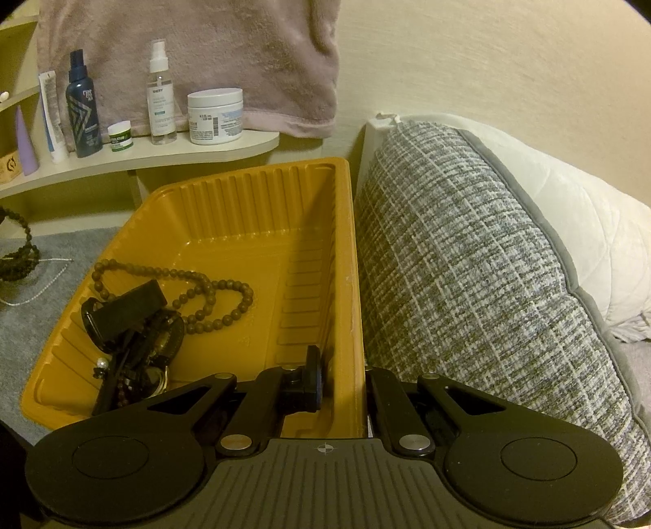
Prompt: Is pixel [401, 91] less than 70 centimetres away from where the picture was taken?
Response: Yes.

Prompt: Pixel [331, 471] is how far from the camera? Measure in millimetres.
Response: 48 millimetres.

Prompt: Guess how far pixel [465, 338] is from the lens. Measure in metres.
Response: 0.156 metres.

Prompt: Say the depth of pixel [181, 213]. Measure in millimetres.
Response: 283 millimetres.

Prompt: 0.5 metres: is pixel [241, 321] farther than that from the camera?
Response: No.

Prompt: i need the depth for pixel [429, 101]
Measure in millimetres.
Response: 353 millimetres.

